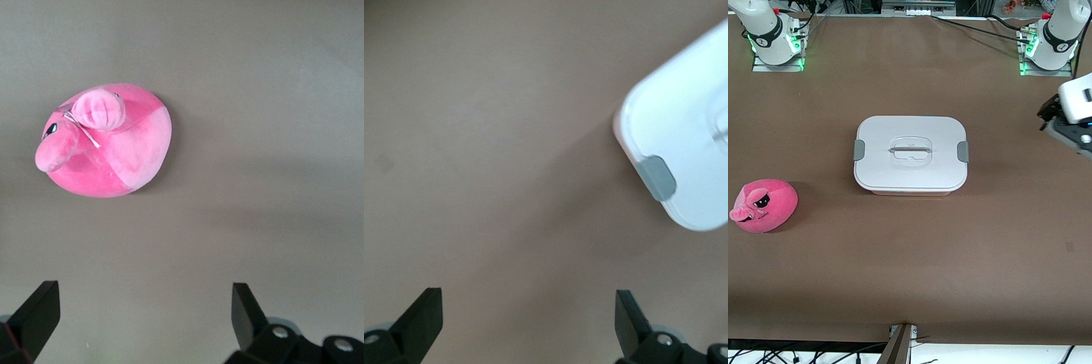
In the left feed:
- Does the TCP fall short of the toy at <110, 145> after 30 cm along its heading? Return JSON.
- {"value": false}
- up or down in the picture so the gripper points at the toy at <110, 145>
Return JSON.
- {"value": "up"}
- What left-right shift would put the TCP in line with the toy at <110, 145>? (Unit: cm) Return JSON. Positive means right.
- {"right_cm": -5.5}
